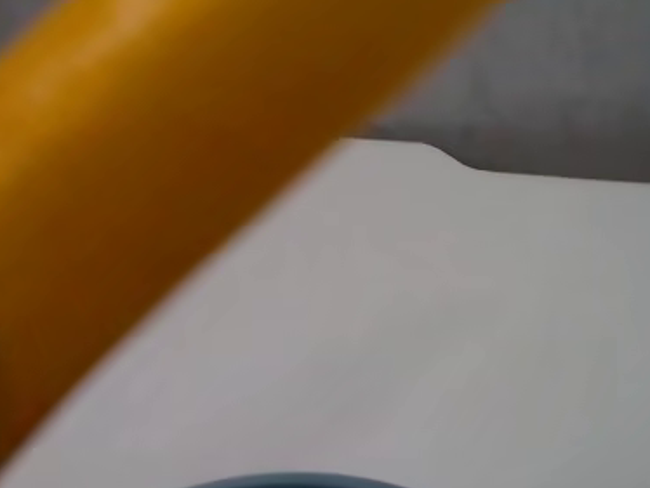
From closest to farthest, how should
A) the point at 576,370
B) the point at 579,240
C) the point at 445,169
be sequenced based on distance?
the point at 576,370
the point at 579,240
the point at 445,169

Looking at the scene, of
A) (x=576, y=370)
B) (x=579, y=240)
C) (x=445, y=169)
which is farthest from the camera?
(x=445, y=169)

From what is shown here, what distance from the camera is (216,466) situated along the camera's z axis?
42.8cm

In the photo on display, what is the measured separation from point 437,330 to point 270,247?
0.137 metres

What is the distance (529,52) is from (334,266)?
15.3 centimetres

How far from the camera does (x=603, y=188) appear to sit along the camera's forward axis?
1.752 ft

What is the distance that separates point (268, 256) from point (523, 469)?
0.224m

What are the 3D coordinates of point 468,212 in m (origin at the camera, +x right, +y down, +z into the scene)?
(0.075, -0.017, 0.549)

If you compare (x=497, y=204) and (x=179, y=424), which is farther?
(x=497, y=204)

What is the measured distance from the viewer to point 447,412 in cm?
41.9

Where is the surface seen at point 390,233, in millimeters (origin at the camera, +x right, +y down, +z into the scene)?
(34, -6, 552)

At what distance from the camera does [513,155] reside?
60.0cm

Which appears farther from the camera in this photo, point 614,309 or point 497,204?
point 497,204

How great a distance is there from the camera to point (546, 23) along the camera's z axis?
539 millimetres

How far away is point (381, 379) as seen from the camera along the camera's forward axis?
0.448 m

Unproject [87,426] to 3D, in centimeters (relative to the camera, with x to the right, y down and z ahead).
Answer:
(-10.5, 8.2, 47.5)

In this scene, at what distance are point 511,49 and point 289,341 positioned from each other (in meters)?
0.200

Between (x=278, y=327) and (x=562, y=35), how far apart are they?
0.679ft

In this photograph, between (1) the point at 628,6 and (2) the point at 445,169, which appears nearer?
(1) the point at 628,6

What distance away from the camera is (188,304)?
543 mm

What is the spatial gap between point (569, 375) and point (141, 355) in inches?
8.28

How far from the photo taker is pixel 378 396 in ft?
1.442

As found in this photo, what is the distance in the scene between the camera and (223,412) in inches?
18.04
